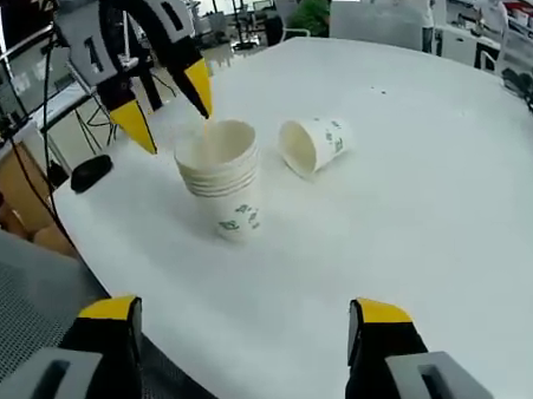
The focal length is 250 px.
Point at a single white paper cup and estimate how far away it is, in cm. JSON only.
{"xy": [313, 143], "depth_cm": 28.8}
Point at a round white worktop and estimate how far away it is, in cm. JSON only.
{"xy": [433, 222], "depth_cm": 22.5}
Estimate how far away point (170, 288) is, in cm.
23.4
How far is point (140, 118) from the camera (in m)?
0.172
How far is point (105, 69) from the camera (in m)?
0.141
